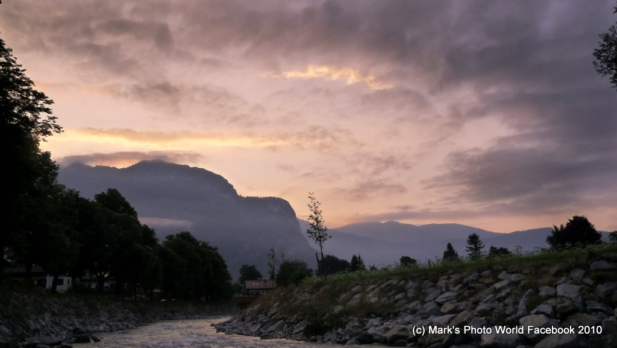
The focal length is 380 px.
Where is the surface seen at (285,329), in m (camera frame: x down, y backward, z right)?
(13.78, -34.12, -2.01)

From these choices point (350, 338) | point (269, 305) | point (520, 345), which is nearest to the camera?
point (520, 345)

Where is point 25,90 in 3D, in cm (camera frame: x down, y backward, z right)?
(-721, -3303, -2441)

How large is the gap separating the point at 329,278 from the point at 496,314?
25620mm

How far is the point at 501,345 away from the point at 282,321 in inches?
892

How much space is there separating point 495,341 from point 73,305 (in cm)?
4871

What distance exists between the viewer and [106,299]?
62.0m

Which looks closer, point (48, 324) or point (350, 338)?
point (350, 338)

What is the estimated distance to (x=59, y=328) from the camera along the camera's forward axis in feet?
120

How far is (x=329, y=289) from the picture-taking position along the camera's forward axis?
3831 cm

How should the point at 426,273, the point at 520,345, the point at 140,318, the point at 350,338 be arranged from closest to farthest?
the point at 520,345 → the point at 350,338 → the point at 426,273 → the point at 140,318

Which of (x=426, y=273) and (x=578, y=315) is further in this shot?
(x=426, y=273)

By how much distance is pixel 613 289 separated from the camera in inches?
743

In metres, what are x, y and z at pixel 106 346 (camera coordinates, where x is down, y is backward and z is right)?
(12.94, -28.80, -15.13)

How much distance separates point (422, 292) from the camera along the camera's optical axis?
90.5ft

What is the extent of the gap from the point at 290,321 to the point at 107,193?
55.2m

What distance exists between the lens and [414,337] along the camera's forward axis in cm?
2192

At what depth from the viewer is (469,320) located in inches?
819

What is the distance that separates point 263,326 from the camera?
38625 mm

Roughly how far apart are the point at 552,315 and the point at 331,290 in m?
22.0

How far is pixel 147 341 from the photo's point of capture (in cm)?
3262

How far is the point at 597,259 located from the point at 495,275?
5628 mm

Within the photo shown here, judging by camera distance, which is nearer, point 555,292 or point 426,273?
point 555,292
